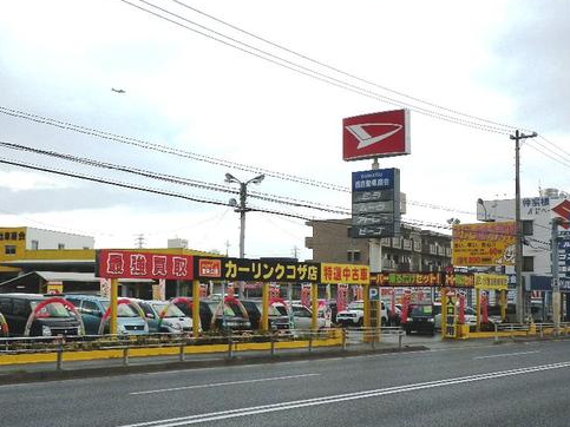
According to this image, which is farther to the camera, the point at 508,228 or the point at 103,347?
the point at 508,228

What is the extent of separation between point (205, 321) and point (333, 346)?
538 centimetres

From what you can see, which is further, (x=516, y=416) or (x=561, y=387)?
(x=561, y=387)

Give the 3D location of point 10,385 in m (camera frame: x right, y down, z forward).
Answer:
(-5.84, 3.65, 14.57)

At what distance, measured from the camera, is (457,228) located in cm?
5140

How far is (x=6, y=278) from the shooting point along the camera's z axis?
71.6 meters

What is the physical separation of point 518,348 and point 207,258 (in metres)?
14.6

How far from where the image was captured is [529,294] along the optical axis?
193 ft

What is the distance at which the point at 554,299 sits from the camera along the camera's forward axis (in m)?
43.3

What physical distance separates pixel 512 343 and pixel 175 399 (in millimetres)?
26684

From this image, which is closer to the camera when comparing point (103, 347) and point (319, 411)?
point (319, 411)

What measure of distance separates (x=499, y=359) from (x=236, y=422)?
15453 millimetres

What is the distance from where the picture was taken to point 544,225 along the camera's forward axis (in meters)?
78.7

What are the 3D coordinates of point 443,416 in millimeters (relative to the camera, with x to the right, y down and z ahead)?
(2365, 3049, 10464)

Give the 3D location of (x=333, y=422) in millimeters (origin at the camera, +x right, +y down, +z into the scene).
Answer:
(682, 2956, 9809)

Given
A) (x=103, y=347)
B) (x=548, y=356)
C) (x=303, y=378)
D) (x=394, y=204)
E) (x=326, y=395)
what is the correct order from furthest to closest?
(x=394, y=204) → (x=548, y=356) → (x=103, y=347) → (x=303, y=378) → (x=326, y=395)

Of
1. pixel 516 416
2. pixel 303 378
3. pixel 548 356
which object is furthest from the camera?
pixel 548 356

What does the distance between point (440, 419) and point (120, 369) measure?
9.63 meters

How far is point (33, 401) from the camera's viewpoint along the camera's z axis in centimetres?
1183

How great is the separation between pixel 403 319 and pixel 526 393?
29.1 meters

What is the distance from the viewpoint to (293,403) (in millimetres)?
11669

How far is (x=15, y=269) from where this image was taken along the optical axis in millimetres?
71687

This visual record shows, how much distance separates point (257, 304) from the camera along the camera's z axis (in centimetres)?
3217
